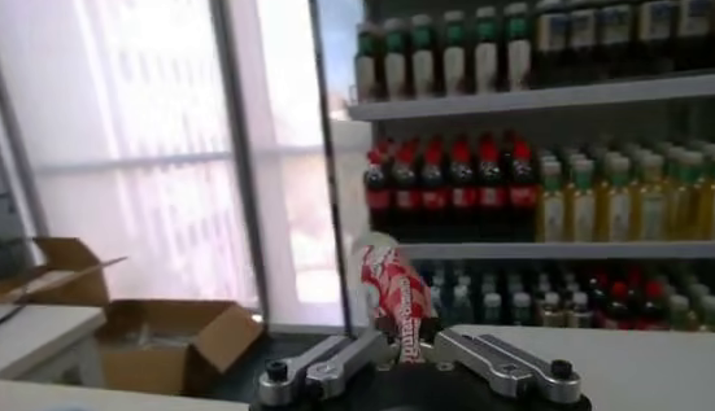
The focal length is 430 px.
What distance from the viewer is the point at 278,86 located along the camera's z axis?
1.81m

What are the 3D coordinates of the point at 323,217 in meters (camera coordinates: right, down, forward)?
(-0.145, 0.053, 1.892)

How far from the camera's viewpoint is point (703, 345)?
463mm

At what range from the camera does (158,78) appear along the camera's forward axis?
1.96 metres

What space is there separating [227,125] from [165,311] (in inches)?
38.82

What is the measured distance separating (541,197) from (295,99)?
3.736 feet

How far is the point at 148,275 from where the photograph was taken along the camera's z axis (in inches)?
88.24

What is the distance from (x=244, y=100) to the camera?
186.7 cm

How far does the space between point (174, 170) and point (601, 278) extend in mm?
1821

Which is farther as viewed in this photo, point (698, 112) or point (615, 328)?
point (698, 112)

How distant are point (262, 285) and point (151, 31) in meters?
1.23

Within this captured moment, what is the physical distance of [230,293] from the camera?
214.9 cm

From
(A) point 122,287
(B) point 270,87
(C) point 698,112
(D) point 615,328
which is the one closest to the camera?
(D) point 615,328

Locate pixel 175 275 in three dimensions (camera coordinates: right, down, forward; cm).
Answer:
(-91.8, 35.6, 220.0)

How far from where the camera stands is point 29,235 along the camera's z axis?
233.3cm

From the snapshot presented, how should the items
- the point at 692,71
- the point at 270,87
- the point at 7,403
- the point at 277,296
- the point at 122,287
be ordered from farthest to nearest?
the point at 122,287 > the point at 277,296 > the point at 270,87 > the point at 692,71 > the point at 7,403

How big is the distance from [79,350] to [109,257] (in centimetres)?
145.2

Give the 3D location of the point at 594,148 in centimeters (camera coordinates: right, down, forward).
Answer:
(61.7, -14.8, 108.3)

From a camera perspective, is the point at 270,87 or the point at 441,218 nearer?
the point at 441,218

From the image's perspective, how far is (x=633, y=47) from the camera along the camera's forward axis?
934 millimetres

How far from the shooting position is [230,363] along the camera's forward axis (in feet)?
5.86

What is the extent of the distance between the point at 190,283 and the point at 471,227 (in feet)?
5.33

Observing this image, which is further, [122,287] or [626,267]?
[122,287]
